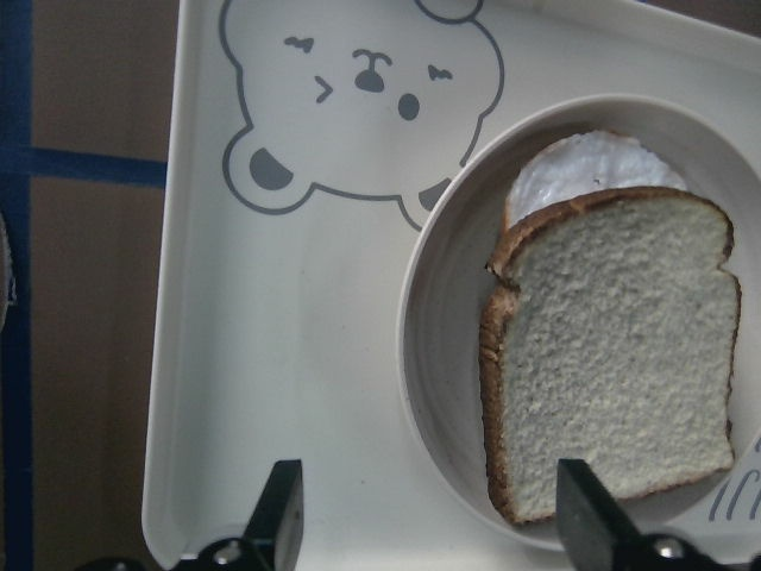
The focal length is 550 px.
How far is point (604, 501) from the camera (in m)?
0.126
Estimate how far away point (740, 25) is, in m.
0.241
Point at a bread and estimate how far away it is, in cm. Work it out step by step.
Position in the image: (611, 314)
Edge pixels: (599, 192), (621, 497)
Size in the image = sqrt((621 - 599)^2 + (497 - 192)^2) = 306 px
Physical size ≈ 12.4 cm
Depth = focal length * physical size / size in the image = 550 * 12.4 / 306 = 22.3 cm
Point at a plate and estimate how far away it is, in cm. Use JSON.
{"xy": [447, 284], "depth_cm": 22.1}
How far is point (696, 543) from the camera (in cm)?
26.4
